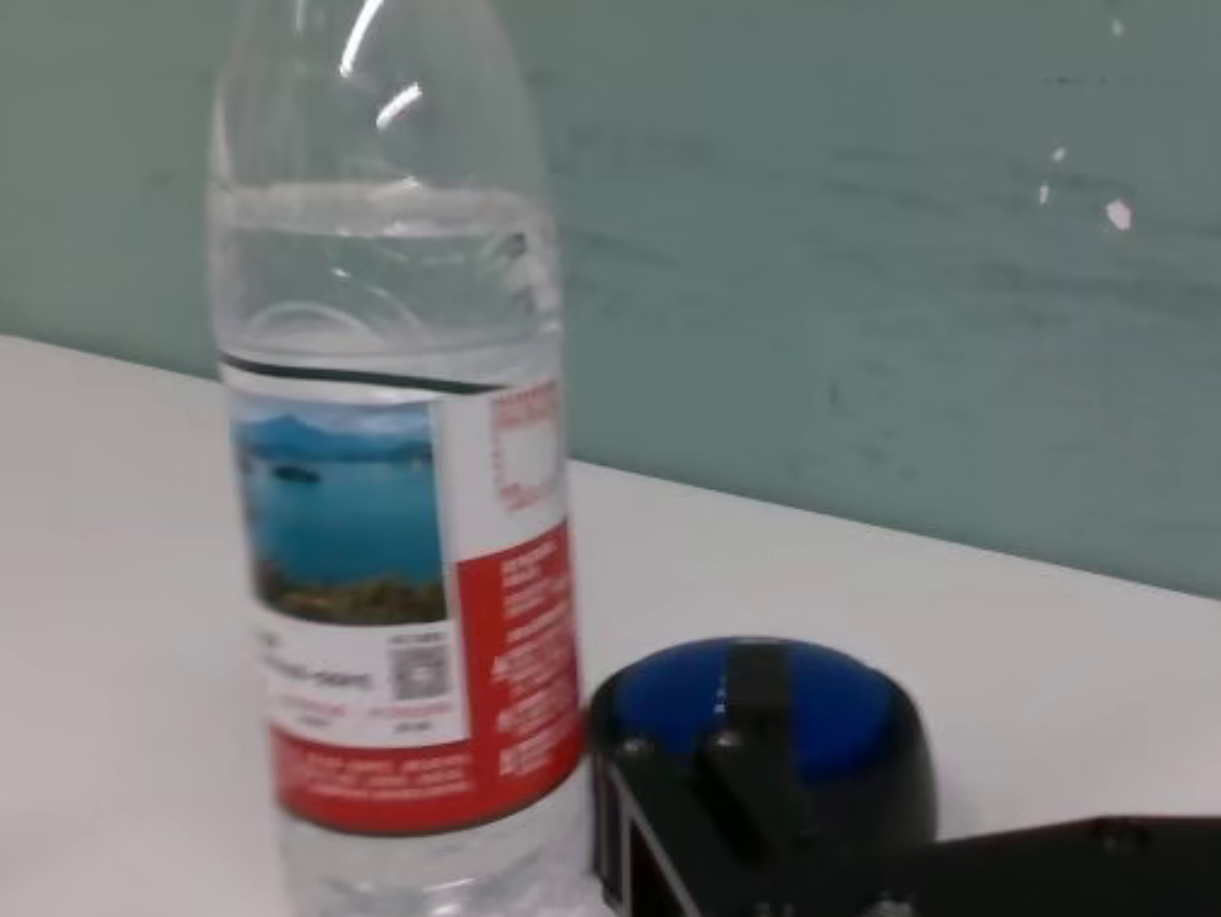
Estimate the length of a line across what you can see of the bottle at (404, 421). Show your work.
Physical size ~ 5.8 cm
Edge pixels: (232, 430), (560, 413)
Apparent size = sqrt((560 - 232)**2 + (430 - 413)**2) = 328 px
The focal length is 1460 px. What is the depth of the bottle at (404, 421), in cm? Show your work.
Distance from the camera = focal length * physical size / apparent size = 1460 * 5.8 / 328 = 25.8 cm
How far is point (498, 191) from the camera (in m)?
0.259
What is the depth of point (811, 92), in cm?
53.0
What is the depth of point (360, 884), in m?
0.277
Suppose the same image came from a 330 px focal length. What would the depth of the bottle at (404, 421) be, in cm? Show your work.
Distance from the camera = focal length * physical size / apparent size = 330 * 5.8 / 328 = 5.8 cm
